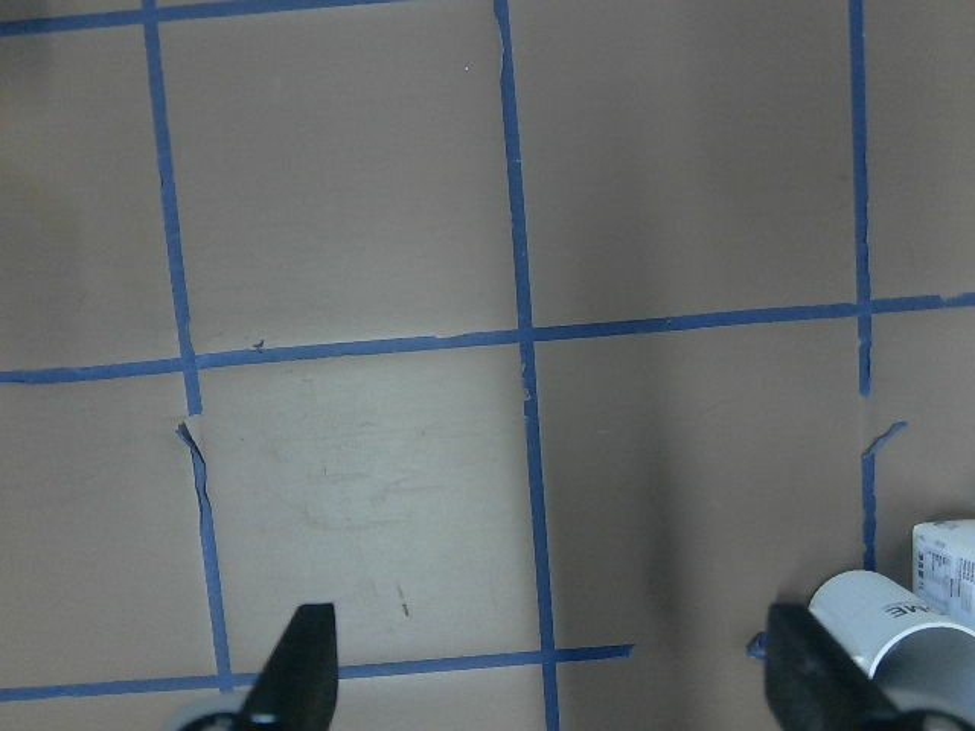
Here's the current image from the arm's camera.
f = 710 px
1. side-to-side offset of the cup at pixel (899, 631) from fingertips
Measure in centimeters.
23.5 cm to the right
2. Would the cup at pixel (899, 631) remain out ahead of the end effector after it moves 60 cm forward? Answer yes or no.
No
